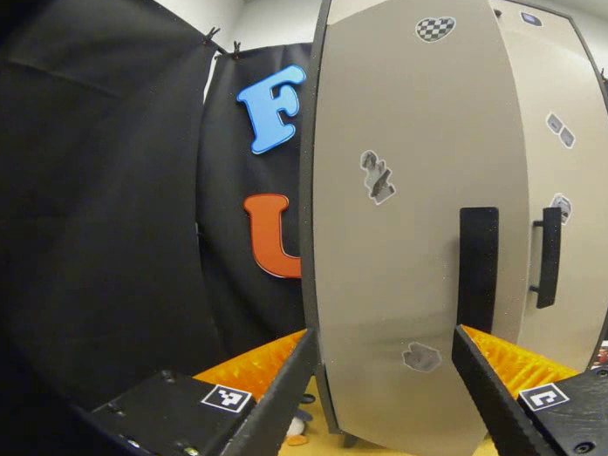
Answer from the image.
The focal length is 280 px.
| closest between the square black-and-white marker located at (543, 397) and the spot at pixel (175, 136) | the square black-and-white marker located at (543, 397) |
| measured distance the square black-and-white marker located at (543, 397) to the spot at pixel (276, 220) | 35.4 inches |
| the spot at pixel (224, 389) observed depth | 3.3 inches |
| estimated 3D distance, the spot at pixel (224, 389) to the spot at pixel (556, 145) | 15.8 inches |
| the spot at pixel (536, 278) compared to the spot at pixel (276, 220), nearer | the spot at pixel (536, 278) |
